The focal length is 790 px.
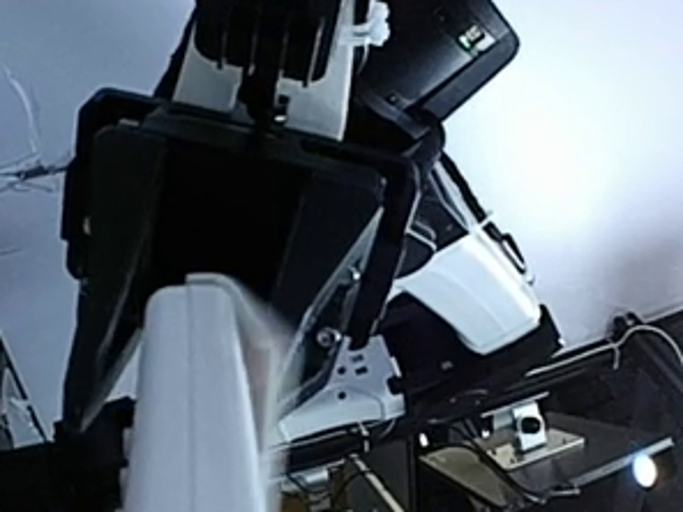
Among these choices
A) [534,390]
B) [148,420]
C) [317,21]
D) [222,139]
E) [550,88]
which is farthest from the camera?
[534,390]

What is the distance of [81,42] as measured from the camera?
63.1 centimetres

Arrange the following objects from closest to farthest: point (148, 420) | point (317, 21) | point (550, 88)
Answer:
point (148, 420)
point (317, 21)
point (550, 88)

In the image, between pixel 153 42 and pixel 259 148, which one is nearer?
pixel 259 148

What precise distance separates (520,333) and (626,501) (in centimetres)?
409.7

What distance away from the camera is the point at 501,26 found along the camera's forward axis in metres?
0.278

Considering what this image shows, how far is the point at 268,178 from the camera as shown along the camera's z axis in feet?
0.699

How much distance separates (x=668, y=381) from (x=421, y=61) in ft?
2.463

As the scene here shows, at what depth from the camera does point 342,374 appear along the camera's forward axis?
56.2 centimetres

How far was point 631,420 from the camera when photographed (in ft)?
3.134

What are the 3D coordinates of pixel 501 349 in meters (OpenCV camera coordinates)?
(0.111, 0.063, 0.537)

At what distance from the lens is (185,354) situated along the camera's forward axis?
0.381 feet

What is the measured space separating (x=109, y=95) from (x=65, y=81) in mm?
465

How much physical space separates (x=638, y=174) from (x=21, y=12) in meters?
0.682

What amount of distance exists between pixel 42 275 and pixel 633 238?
67.7 cm

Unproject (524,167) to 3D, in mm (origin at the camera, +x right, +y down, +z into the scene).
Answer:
(197, -92, 831)

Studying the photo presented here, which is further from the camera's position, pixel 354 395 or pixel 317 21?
pixel 354 395

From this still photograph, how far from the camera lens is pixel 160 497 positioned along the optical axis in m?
0.085

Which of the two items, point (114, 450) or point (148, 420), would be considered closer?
point (148, 420)

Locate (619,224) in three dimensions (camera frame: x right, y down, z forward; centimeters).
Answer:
(33.4, -3.4, 91.2)

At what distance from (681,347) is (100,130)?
2.916 ft

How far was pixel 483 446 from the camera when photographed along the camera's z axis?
100.1 cm

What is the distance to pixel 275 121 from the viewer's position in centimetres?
23.2
